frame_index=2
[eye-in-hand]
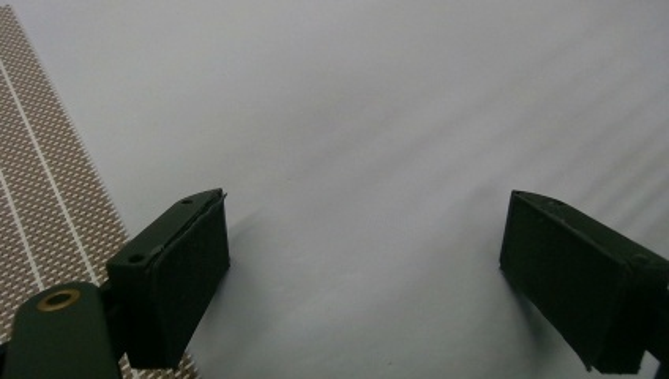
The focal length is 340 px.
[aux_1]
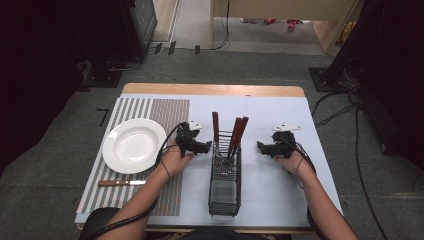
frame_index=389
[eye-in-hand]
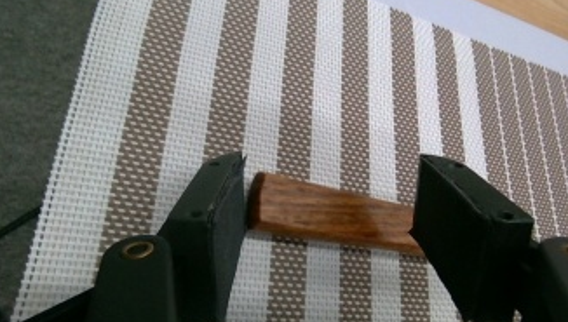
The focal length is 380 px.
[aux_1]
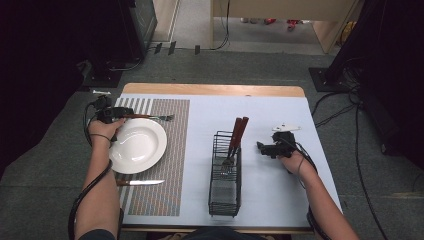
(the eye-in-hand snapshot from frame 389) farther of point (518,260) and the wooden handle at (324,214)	The wooden handle at (324,214).
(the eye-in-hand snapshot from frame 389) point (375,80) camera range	5.6 in.
